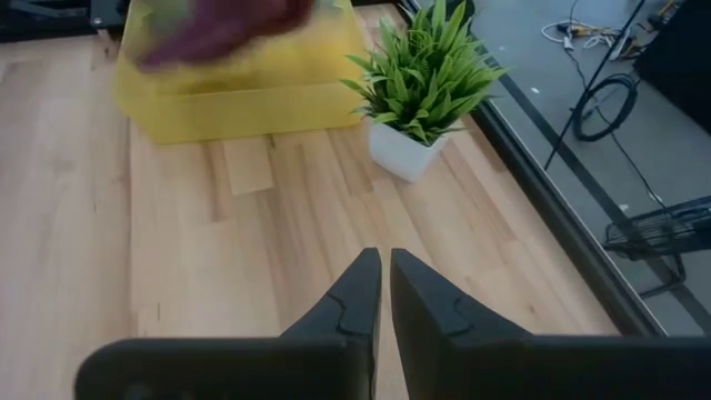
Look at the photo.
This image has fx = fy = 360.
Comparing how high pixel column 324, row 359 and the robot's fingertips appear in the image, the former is lower.
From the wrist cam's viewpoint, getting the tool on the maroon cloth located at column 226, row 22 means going up.
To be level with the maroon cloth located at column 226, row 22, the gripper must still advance 258 mm.
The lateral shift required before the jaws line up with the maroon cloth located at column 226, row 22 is 124 mm left.
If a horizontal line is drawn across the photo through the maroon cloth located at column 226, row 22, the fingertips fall below it.
